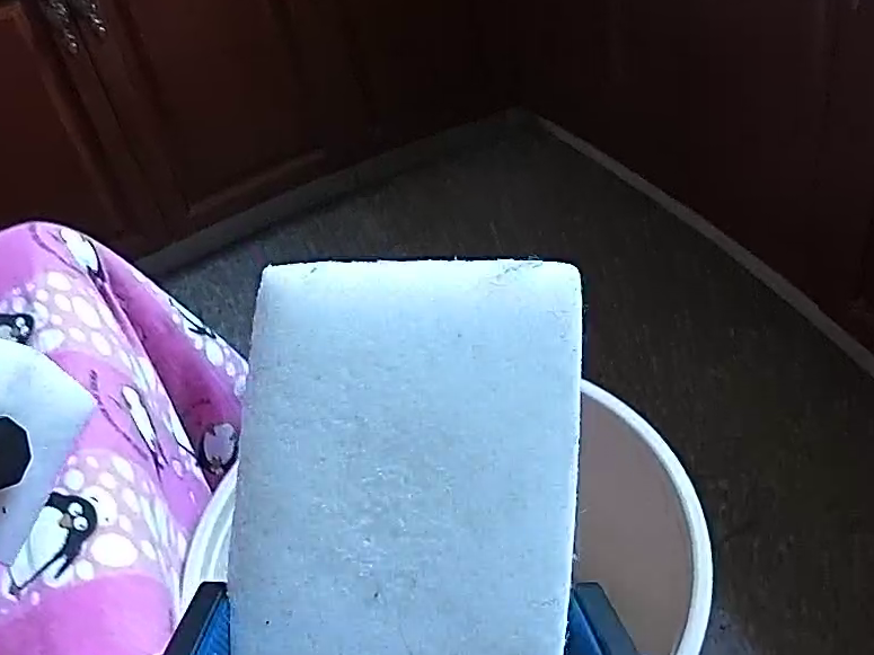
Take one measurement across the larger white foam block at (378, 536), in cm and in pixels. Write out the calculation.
Physical span ≈ 5.4 cm
Endpoints: (229, 537), (573, 536)
Apparent span = √((573 − 229)² + (537 − 536)²) = 344 px
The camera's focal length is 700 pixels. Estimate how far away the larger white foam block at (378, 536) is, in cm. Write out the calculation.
Depth = focal length × physical span / apparent span = 700 × 5.4 / 344 = 11.0 cm
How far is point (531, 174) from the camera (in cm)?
135.2
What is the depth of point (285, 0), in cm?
108.0
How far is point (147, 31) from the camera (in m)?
1.02
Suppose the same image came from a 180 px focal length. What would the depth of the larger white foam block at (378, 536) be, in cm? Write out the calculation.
Depth = focal length × physical span / apparent span = 180 × 5.4 / 344 = 2.8 cm
